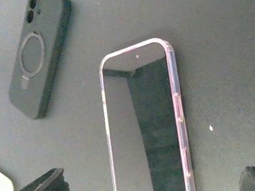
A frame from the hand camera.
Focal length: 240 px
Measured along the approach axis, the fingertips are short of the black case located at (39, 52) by 8 inches.
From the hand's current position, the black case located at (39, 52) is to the left.
